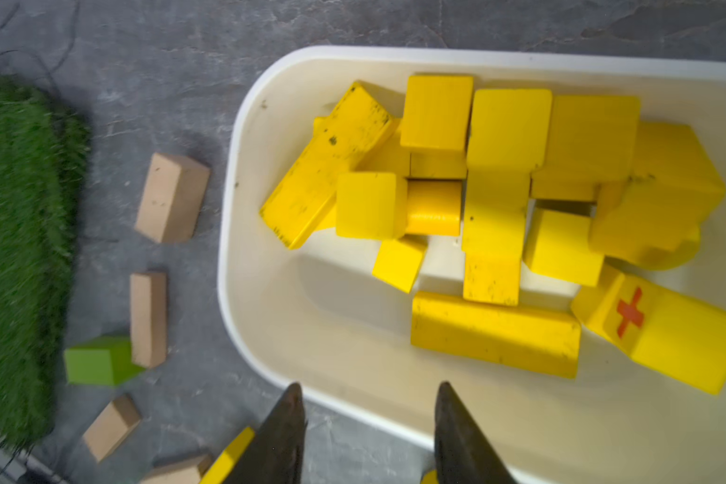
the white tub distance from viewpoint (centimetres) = 15.0
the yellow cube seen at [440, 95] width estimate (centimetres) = 2.9
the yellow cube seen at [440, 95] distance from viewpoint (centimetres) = 13.8
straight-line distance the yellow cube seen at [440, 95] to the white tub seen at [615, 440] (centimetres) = 17.1
